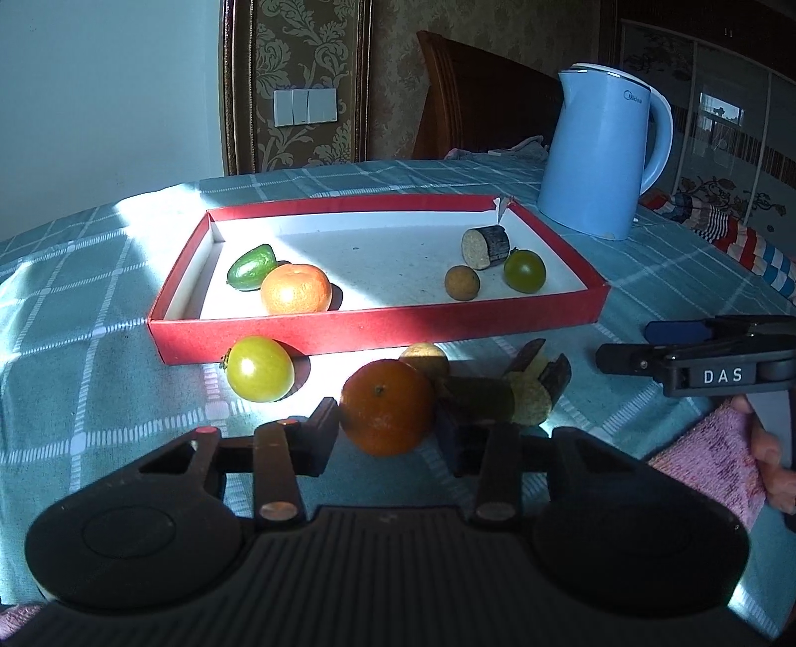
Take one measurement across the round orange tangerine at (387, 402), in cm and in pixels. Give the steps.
Real size ~ 3.7 cm
Edges: (387, 359), (387, 456)
Size in the image = 456 - 359 = 97 px
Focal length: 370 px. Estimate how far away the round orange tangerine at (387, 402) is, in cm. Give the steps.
Distance = focal length * real size / size in the image = 370 * 3.7 / 97 = 14.1 cm
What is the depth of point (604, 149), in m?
0.380
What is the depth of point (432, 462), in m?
0.162
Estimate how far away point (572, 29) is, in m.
1.522
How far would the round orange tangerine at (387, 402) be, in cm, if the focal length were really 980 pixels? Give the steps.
Distance = focal length * real size / size in the image = 980 * 3.7 / 97 = 37.4 cm
